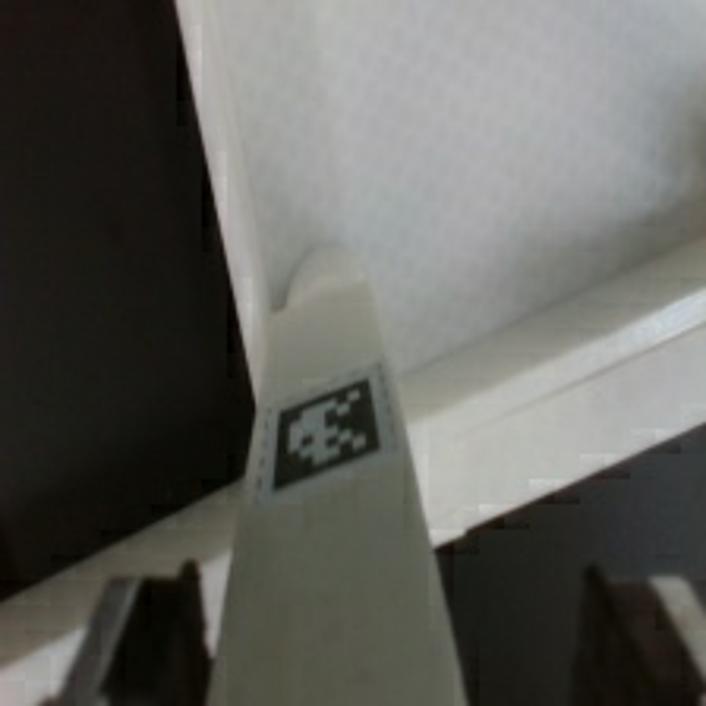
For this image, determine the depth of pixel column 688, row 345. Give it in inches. About 6.7 in.
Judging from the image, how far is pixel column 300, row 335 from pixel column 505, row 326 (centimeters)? ~9.0 cm
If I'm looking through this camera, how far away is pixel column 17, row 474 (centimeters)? That's 18.6 cm.
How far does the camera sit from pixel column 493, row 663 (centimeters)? About 22.0 cm from the camera.
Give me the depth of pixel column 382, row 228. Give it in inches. About 7.1 in.
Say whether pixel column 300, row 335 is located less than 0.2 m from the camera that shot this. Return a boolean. True
